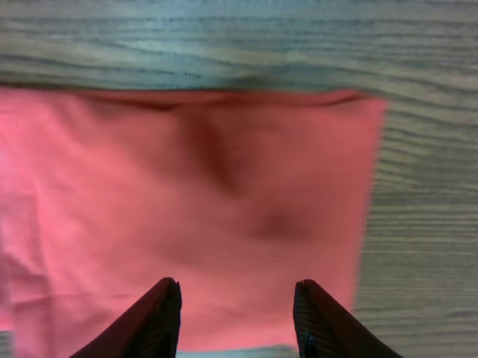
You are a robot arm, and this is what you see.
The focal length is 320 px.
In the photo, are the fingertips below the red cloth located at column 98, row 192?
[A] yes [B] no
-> [A]
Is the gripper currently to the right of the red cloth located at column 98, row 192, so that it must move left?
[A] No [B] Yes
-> [B]
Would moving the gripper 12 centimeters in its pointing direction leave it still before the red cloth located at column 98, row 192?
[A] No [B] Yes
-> [A]
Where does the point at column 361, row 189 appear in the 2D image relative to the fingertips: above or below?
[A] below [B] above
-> [B]
